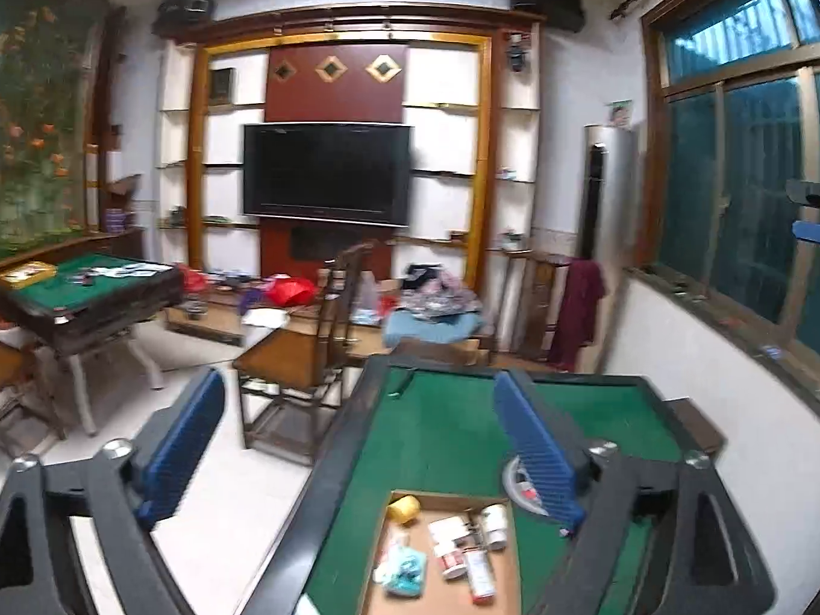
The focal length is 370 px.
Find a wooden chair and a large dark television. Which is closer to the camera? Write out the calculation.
Wooden chair: pixel (301, 362), depth ≈ 156.9 cm
Large dark television: pixel (326, 175), depth ≈ 255.2 cm
Comparison: 156.9 < 255.2
Answer: wooden chair
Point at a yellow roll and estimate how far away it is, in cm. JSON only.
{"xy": [403, 509], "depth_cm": 50.6}
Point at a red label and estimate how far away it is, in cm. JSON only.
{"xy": [452, 561], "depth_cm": 40.2}
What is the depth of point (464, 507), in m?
0.528
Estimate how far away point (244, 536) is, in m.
1.114
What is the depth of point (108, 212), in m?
2.806
